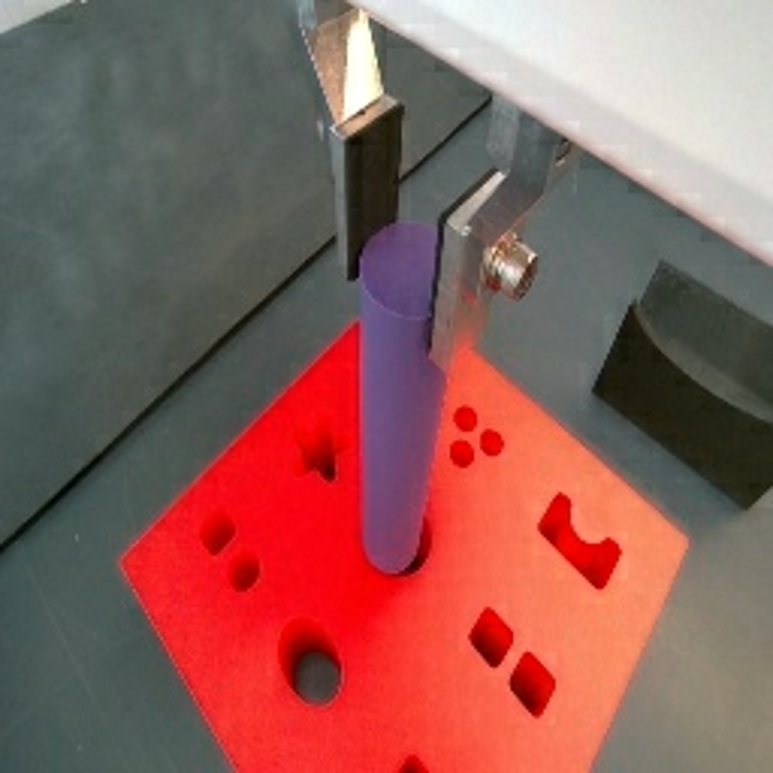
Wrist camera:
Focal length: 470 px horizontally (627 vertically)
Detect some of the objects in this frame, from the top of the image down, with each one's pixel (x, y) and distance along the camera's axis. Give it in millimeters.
1. black curved block: [689, 366], 391 mm
2. red board with holes: [529, 605], 253 mm

